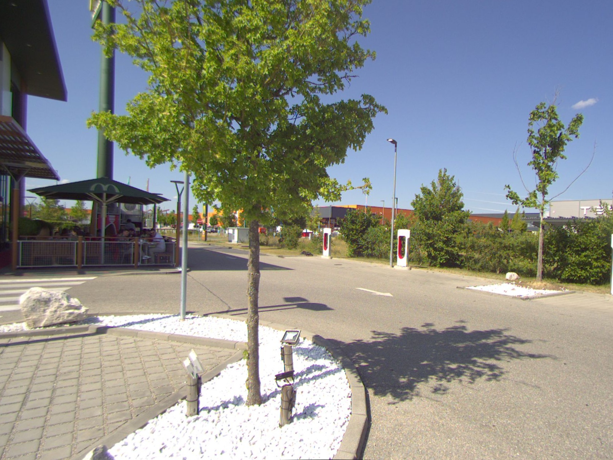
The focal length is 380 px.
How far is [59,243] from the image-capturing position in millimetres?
12288

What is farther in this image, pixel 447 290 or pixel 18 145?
pixel 18 145

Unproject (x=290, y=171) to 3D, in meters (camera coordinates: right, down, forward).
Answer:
(-0.12, -0.44, 2.99)

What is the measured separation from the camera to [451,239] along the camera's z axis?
60.8 ft

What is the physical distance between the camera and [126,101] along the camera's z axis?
2.54m

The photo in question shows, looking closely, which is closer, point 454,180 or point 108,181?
point 108,181

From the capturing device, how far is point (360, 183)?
270 cm

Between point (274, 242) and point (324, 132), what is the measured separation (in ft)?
119

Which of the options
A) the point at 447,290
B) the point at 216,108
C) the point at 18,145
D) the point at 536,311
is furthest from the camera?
the point at 18,145

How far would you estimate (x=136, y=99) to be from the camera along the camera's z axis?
2539mm

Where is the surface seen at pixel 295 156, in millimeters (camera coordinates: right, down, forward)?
(-92, -611, 3272)

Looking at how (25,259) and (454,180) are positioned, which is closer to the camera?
(25,259)

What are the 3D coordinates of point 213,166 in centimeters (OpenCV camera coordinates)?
(-64, -42, 266)

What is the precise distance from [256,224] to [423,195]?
22.4m

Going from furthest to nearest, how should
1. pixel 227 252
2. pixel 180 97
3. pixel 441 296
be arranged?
1. pixel 227 252
2. pixel 441 296
3. pixel 180 97

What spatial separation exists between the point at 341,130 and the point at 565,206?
7949 cm

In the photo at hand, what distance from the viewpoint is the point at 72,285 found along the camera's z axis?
30.6ft

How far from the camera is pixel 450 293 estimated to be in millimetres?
9824

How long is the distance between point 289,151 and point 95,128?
1.55 m

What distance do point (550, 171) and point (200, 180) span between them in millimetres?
12775

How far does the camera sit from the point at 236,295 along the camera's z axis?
8002mm

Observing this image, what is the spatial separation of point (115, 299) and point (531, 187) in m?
13.7

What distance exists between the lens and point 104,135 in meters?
3.02
